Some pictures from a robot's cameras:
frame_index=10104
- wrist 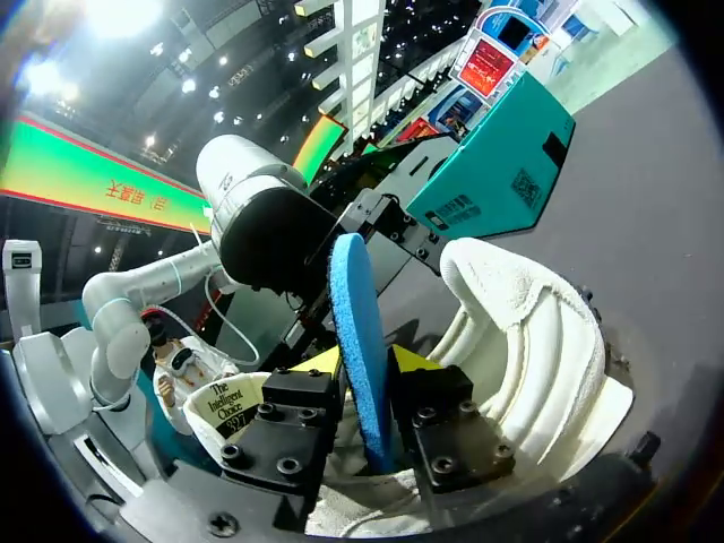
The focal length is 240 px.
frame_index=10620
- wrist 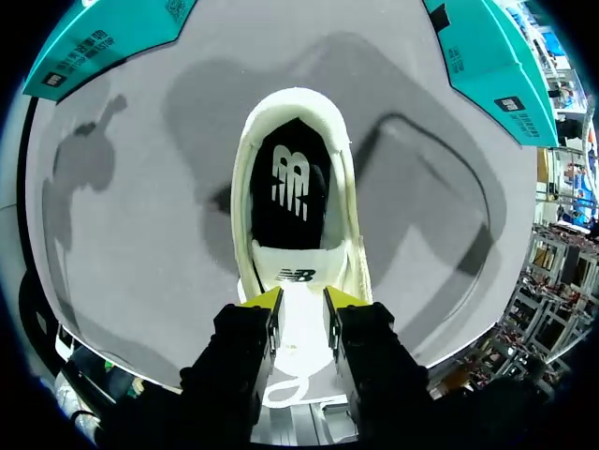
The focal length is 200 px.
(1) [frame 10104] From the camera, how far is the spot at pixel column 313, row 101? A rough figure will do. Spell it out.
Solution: eighteen feet
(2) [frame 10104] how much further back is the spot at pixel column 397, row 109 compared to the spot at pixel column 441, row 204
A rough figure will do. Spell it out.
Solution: twenty feet
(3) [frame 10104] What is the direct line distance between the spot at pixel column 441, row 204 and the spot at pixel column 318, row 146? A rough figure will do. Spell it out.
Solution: twenty-two feet
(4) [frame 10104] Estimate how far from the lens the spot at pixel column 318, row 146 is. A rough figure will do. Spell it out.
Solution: twenty feet
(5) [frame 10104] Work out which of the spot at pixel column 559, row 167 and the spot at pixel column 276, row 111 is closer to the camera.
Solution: the spot at pixel column 559, row 167
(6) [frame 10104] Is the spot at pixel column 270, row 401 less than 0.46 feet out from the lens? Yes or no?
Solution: yes
